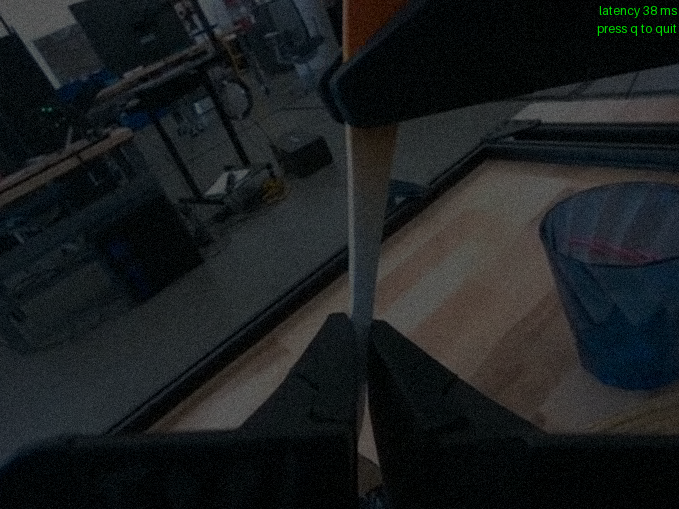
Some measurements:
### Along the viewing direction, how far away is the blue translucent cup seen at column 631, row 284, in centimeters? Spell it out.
Twenty-five centimetres.

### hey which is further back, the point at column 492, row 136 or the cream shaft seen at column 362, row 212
The point at column 492, row 136.

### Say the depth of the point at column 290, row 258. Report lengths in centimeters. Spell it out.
Two hundred fifty-three centimetres.

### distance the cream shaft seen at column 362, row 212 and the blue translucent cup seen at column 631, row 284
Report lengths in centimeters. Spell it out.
Twenty-two centimetres.

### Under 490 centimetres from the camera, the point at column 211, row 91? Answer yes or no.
Yes.

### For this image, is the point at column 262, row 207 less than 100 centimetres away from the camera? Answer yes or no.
No.

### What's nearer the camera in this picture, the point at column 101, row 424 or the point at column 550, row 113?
The point at column 550, row 113.

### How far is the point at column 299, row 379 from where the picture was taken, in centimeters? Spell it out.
Seven centimetres.

